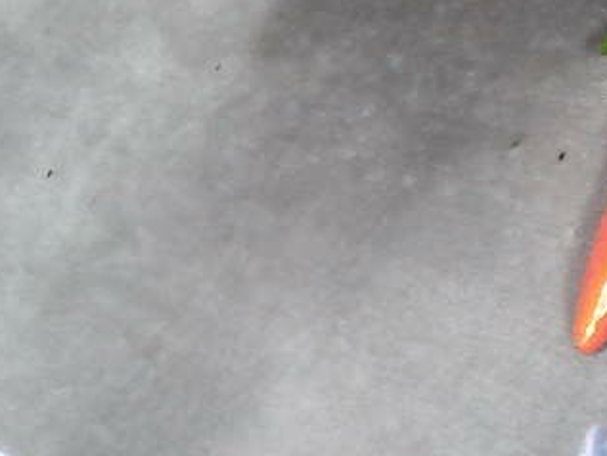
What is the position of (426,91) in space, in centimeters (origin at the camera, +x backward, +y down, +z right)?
(-46.9, -7.3, 6.6)

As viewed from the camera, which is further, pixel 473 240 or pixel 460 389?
pixel 473 240

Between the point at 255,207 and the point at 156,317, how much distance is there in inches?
3.11

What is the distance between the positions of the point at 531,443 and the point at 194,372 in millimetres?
166

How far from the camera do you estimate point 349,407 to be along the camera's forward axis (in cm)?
39.4

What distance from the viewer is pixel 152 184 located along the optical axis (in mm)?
497

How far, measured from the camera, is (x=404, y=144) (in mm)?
455

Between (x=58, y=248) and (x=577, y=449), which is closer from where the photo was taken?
(x=577, y=449)

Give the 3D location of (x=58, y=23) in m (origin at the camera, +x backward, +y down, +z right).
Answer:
(-0.595, -0.138, -0.166)

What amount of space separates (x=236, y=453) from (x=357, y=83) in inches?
8.44

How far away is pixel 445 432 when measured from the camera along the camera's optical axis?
374mm

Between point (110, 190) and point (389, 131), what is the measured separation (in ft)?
0.55

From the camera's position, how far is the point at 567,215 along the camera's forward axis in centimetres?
40.8

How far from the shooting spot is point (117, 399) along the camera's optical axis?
0.43 metres

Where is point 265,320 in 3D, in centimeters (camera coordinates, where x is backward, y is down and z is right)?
(-43.0, 4.7, -1.9)

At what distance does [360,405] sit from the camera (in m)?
0.39

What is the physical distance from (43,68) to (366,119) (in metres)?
0.24

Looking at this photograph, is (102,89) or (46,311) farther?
(102,89)

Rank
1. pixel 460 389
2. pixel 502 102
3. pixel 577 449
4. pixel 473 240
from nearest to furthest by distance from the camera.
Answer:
1. pixel 577 449
2. pixel 460 389
3. pixel 473 240
4. pixel 502 102

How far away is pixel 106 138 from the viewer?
52.8 centimetres

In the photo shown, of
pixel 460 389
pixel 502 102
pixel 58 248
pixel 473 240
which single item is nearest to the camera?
pixel 460 389

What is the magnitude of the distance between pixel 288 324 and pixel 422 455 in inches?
3.71

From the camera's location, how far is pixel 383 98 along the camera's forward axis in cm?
47.5
